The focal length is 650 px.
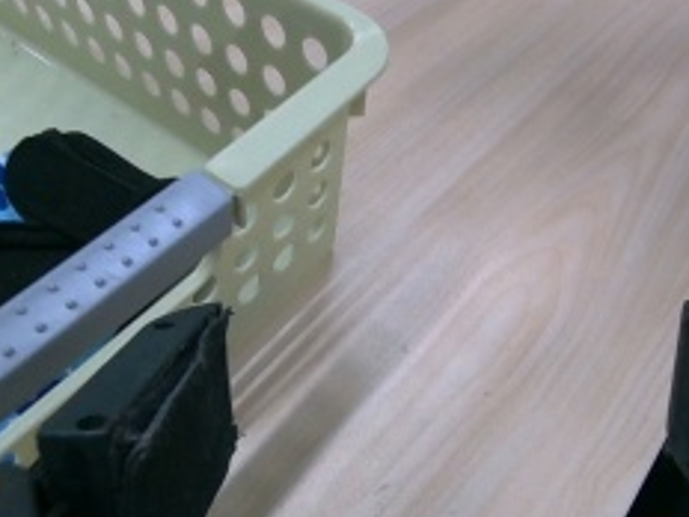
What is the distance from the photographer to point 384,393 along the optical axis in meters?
0.19

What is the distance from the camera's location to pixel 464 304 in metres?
0.22

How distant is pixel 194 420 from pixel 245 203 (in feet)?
0.20

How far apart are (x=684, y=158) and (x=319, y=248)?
0.557ft

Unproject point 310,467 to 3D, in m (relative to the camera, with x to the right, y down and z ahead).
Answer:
(-0.009, 0.059, 0.179)

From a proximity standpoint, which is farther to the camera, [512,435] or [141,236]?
[512,435]

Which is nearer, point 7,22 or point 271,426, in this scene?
point 271,426

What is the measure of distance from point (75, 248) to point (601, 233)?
0.598 ft

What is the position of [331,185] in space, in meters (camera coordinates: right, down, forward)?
(-0.003, -0.022, 0.195)

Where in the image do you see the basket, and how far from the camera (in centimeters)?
(292, 72), 19.0 centimeters

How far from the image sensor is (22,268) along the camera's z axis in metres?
0.19

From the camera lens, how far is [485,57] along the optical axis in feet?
1.00

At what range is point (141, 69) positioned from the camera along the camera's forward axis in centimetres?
24.4

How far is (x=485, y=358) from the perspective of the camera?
0.669ft

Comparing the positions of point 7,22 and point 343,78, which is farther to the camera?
point 7,22

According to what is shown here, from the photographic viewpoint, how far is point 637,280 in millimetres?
227

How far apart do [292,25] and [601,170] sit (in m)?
0.15

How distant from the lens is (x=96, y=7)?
238 mm
